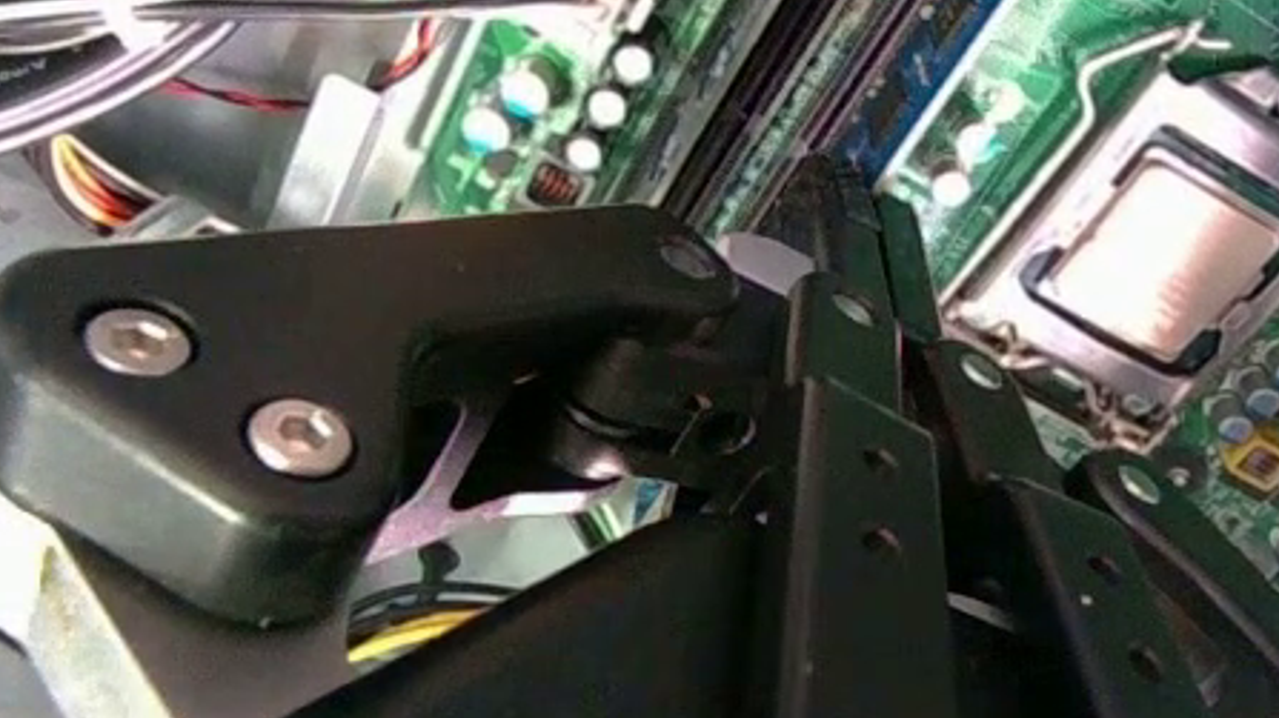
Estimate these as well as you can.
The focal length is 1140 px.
How wide does the processor socket @ (1151,247) measure?
Answer: I'd say 0.057 m.
